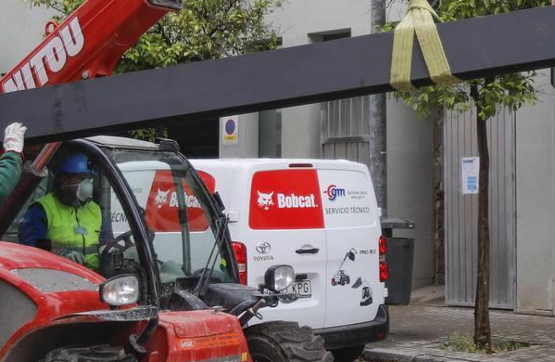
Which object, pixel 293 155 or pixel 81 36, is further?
pixel 293 155

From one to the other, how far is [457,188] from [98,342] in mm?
10645

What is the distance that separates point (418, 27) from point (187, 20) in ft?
48.7

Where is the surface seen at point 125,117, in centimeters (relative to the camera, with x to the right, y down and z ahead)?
(-68, -29, 488)

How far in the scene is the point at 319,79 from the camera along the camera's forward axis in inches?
166

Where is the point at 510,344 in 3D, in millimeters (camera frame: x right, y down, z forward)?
(2693, 1886, 12251)

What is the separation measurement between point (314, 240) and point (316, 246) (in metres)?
0.06

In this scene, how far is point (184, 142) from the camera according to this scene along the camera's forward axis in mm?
24092

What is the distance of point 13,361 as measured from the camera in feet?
19.3

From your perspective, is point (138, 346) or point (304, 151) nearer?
point (138, 346)

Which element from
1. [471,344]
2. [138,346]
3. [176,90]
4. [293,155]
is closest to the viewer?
[176,90]

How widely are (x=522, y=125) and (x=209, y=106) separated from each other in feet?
37.9

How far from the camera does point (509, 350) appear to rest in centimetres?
1193

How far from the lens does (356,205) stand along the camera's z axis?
1077cm

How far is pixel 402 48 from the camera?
399cm

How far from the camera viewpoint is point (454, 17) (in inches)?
432

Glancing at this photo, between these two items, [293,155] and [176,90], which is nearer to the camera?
[176,90]

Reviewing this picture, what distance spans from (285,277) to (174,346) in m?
1.33

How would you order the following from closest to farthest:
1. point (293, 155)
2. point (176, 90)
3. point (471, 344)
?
point (176, 90)
point (471, 344)
point (293, 155)

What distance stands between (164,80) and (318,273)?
577 cm

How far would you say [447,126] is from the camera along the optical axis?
53.7 feet

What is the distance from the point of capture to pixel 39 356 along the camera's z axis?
19.7 ft

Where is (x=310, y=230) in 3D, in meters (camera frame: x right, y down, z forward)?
(0.32, 0.47, 10.26)
